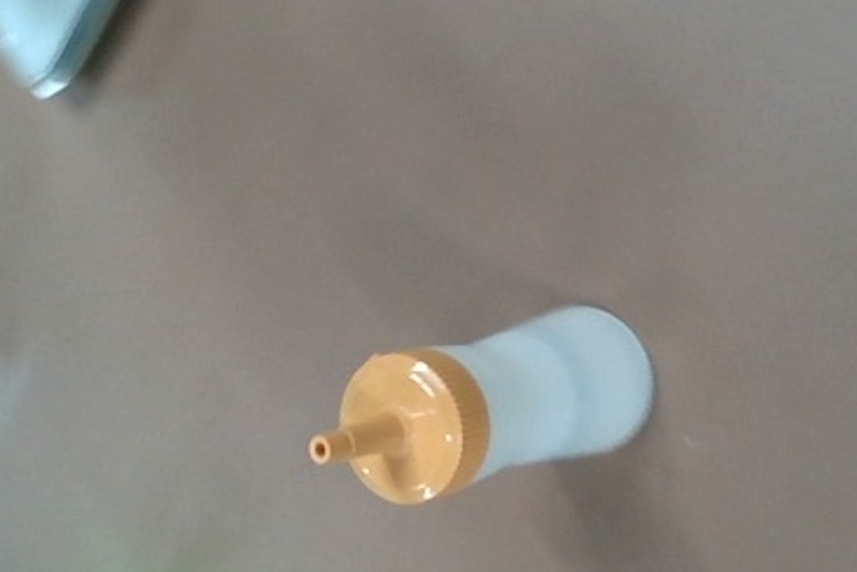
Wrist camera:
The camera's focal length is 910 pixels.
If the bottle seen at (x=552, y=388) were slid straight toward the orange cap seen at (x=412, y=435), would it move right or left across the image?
Left.
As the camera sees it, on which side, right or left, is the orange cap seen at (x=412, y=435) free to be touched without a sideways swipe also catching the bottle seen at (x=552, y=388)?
Left.
